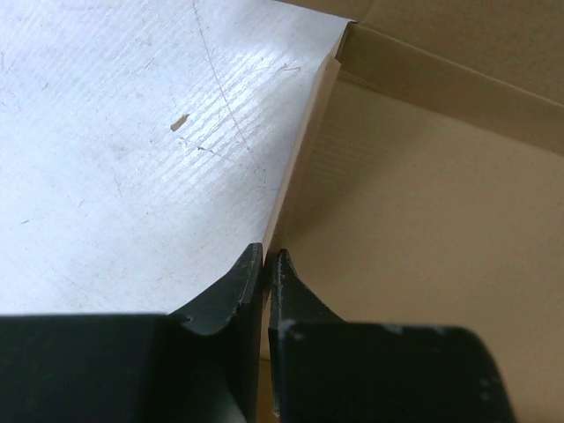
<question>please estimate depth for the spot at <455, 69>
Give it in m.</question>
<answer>0.168 m</answer>
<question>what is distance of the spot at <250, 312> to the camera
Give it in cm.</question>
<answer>8.6 cm</answer>
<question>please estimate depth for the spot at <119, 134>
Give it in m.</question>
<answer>0.185 m</answer>
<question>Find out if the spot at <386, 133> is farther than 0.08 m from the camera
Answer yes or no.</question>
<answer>Yes</answer>
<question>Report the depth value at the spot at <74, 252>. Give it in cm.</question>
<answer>20.7 cm</answer>
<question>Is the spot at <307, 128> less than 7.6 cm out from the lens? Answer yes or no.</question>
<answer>No</answer>
